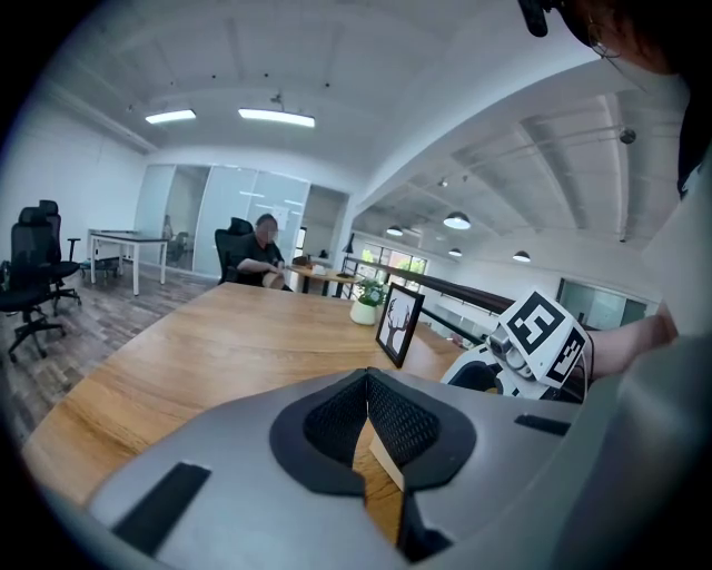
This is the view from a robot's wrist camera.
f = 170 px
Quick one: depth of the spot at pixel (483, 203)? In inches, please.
157.2 inches
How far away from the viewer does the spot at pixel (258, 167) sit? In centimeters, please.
288.0 centimeters
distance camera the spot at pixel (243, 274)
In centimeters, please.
129.0 centimeters
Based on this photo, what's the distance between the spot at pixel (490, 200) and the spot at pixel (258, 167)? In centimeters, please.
585.3 centimeters
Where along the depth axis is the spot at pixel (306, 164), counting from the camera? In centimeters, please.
316.0 centimeters
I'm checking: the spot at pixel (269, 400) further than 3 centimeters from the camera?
yep
